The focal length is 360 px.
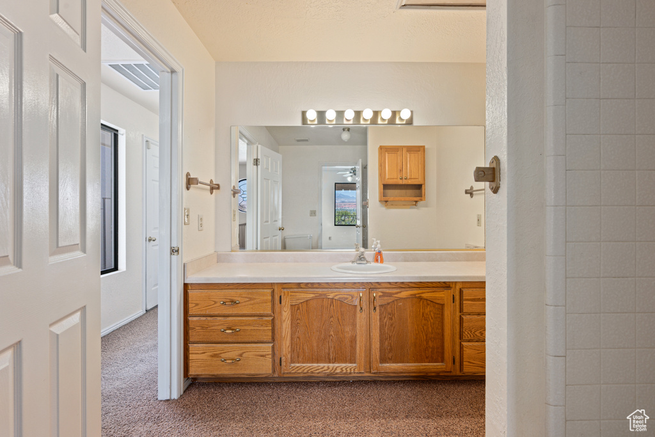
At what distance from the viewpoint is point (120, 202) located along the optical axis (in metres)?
3.48

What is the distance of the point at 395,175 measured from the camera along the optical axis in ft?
9.00

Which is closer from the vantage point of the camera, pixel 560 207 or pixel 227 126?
pixel 560 207

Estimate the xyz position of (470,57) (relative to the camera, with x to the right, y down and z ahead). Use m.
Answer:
(1.04, -1.17, 2.60)

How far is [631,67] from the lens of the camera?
0.87m

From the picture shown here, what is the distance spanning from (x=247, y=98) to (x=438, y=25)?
4.65ft

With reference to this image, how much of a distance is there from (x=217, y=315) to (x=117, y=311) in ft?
5.82

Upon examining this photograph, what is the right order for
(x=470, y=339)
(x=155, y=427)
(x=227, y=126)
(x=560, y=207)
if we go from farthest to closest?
(x=227, y=126)
(x=470, y=339)
(x=155, y=427)
(x=560, y=207)

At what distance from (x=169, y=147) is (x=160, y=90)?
34cm

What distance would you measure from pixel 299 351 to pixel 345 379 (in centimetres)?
36

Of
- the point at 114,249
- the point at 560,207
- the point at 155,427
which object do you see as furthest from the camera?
the point at 114,249

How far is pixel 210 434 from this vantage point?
1.74 meters

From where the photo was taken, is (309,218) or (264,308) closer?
(264,308)

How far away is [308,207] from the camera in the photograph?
2740 mm

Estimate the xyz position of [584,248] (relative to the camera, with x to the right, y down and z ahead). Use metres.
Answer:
(0.62, 0.07, 0.86)

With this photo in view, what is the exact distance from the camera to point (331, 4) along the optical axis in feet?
6.37

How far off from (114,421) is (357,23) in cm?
259

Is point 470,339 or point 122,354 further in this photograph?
point 122,354

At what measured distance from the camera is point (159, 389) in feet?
6.79

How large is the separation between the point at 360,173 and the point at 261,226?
33.7 inches

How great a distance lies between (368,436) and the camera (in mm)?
1724

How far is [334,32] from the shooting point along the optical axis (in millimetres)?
2236

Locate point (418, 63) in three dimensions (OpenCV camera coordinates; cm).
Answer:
(69, -118, 270)
